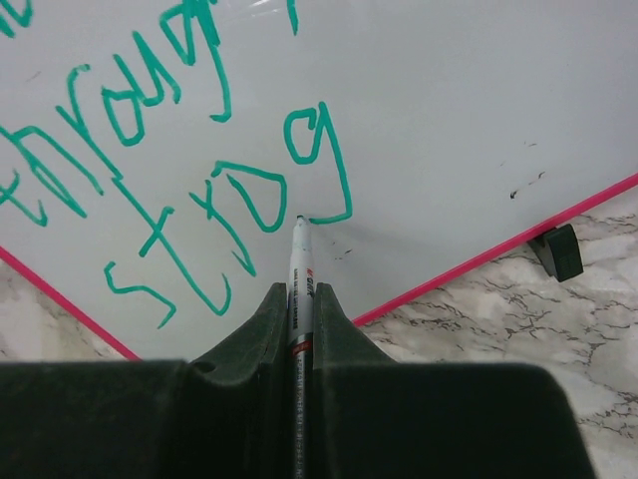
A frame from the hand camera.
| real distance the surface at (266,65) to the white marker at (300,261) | 8 cm. |
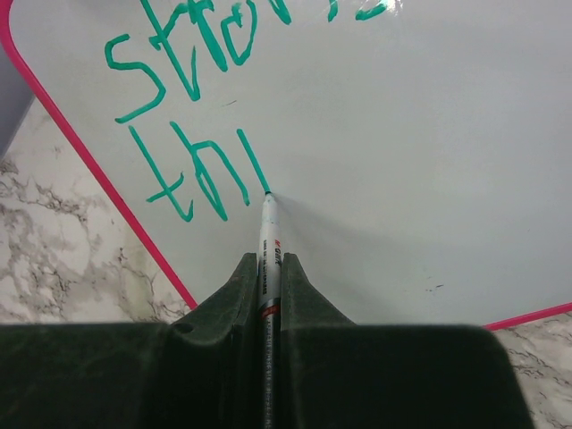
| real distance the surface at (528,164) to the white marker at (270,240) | 14 cm. |
